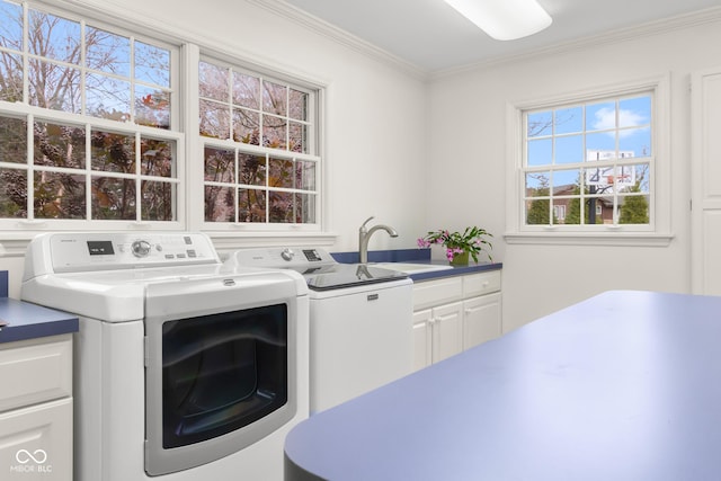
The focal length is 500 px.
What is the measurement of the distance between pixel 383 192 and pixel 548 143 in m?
1.37

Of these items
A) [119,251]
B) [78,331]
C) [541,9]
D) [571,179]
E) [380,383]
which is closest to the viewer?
[78,331]

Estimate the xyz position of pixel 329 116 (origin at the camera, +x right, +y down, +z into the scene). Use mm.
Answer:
(-216, -865, 3477)

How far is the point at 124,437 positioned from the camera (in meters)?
1.44

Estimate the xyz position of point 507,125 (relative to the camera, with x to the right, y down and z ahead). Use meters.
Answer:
(1.18, -0.92, 4.00)

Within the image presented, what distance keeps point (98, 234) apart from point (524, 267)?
121 inches

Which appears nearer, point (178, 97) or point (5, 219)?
point (5, 219)

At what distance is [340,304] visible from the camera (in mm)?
2240

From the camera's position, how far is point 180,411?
5.14ft

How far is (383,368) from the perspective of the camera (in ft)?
8.27

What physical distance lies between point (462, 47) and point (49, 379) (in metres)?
3.47

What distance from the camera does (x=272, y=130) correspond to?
3213 millimetres

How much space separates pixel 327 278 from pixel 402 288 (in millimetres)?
529

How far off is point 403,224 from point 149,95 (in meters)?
2.27

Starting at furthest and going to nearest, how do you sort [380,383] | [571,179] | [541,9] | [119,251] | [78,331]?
1. [571,179]
2. [541,9]
3. [380,383]
4. [119,251]
5. [78,331]

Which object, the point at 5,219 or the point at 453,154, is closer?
the point at 5,219

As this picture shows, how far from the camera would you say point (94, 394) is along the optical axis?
4.84ft

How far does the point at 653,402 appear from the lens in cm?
60

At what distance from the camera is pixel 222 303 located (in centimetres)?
165

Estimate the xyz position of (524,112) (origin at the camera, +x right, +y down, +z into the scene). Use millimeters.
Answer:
(1337, -1047, 4062)

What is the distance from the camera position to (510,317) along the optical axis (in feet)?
13.3

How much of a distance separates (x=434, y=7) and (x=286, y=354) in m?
2.41
